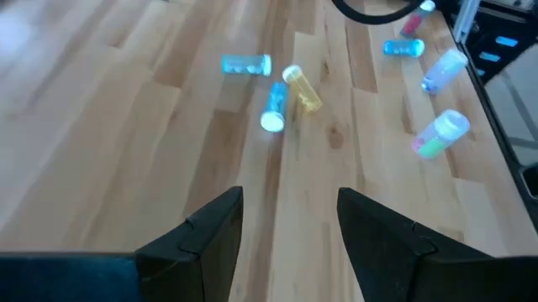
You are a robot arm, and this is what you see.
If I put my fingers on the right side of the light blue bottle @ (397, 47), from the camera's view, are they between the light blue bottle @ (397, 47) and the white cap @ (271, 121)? no
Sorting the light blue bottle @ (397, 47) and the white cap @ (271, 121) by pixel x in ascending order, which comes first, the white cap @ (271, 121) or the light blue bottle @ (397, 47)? the white cap
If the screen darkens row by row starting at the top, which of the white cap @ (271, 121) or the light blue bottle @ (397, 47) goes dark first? the light blue bottle
